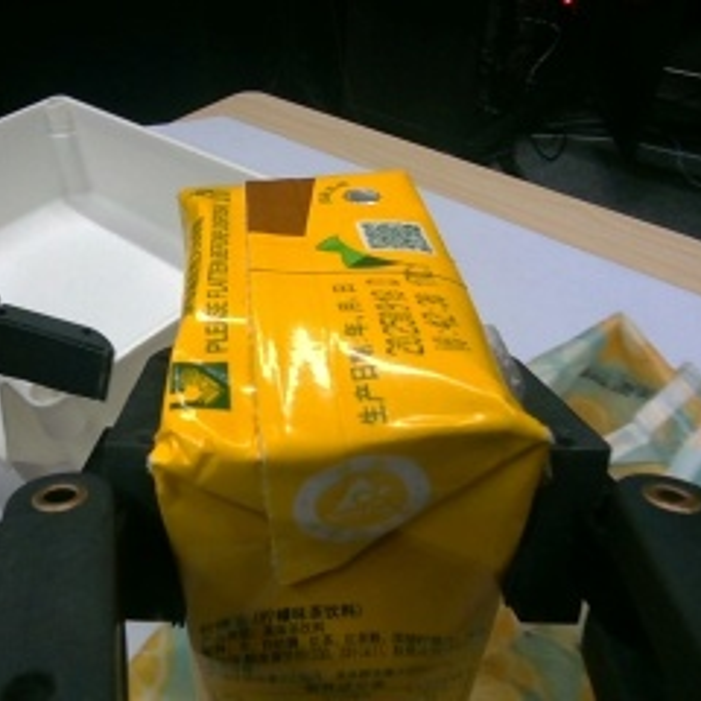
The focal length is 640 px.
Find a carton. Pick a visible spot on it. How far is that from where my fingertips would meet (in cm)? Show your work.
Where the fingertips would meet: pixel (323, 386), depth: about 11.2 cm
Carton: pixel (343, 439), depth: about 6.3 cm
Forward = object depth - fingertip depth = 6.3 - 11.2 = -4.9 cm
Right of the fingertips: about -0.2 cm
Down from the fingertips: about 0.2 cm
Distance = sqrt(forward^2 + right^2 + down^2) = sqrt((-4.9)^2 + (-0.2)^2 + 0.2^2) = 4.9 cm
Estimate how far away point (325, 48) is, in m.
1.602
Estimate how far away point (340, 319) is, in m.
0.075
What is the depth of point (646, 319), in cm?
37.3
